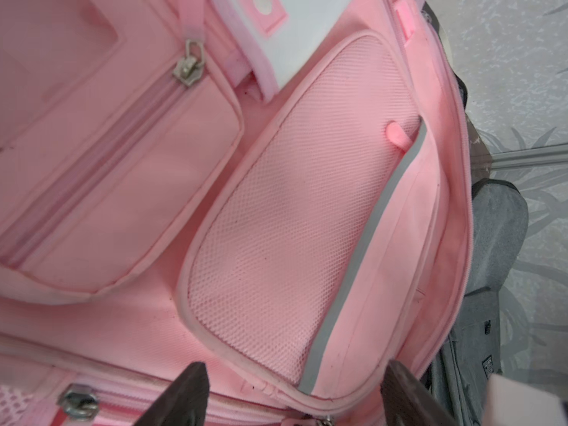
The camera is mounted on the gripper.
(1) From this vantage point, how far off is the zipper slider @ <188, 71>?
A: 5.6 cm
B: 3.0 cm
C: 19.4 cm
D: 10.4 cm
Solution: D
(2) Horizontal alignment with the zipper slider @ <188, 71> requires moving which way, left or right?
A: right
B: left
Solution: B
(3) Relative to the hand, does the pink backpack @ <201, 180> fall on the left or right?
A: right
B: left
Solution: B
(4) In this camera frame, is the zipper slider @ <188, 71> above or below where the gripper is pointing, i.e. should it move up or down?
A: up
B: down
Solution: A
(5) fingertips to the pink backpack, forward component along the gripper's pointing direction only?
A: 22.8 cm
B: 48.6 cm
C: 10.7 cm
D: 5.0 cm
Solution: D
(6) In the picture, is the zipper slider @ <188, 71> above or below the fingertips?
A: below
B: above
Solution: B
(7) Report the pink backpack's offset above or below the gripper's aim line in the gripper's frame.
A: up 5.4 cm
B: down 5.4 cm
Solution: A
